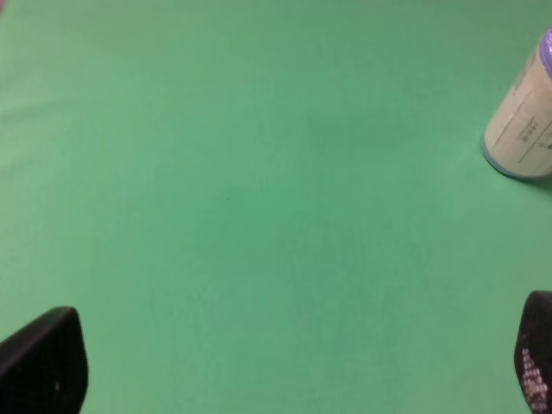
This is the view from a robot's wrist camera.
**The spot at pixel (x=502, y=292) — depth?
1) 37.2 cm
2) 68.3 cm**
1)

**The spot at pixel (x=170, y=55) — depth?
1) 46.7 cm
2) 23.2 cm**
1)

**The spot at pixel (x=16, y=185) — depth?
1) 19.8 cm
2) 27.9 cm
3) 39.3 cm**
3)

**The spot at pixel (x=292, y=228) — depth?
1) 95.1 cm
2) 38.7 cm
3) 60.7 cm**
2)

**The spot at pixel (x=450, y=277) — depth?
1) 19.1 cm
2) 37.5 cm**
2)

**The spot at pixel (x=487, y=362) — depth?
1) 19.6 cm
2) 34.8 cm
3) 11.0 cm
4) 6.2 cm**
3)

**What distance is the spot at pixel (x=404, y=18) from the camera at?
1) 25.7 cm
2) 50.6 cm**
2)

